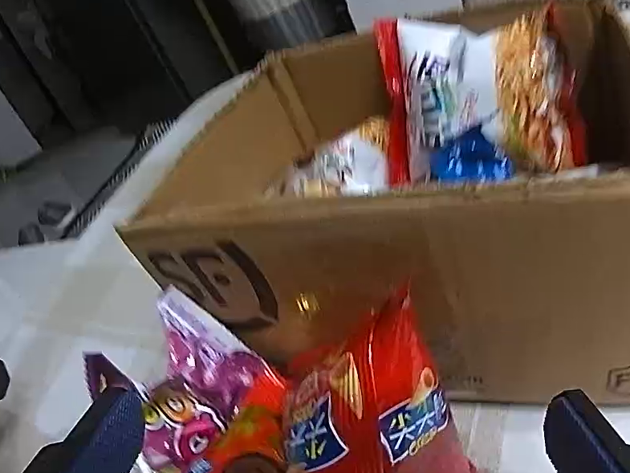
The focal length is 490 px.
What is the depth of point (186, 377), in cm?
21.5
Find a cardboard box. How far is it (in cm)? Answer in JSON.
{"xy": [521, 279], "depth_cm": 14.2}
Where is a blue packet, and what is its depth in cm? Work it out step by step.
Location: (467, 160)
Endpoints: (429, 156), (502, 153)
Apparent span = sqrt((502 - 429)**2 + (156 - 153)**2) = 73 px
True span ~ 3.2 cm
Depth = focal length * true span / apparent span = 490 * 3.2 / 73 = 21.5 cm
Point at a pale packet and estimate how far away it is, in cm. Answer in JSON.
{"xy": [345, 165], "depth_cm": 25.7}
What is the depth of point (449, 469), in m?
0.157
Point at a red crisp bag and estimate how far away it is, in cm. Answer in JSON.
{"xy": [376, 423], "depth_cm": 14.1}
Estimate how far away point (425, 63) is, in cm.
23.9
